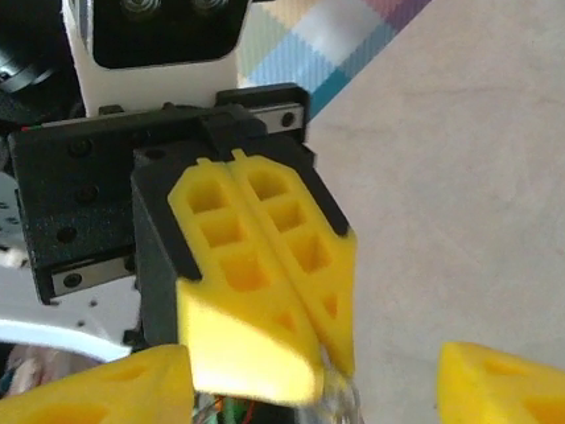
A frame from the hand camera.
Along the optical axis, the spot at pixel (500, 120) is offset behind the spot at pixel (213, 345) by 31.1 centimetres.
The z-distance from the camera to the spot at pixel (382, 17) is 64.7 centimetres.
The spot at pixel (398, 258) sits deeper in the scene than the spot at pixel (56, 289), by 28.8 centimetres.
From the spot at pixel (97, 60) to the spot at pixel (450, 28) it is 47.9 centimetres.
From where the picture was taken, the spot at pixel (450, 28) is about 52.7 centimetres away.
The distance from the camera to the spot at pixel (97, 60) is 13.4 centimetres.
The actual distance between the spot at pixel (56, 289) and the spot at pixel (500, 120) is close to 38.3 centimetres.
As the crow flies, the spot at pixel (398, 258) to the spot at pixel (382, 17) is 34.6 centimetres.
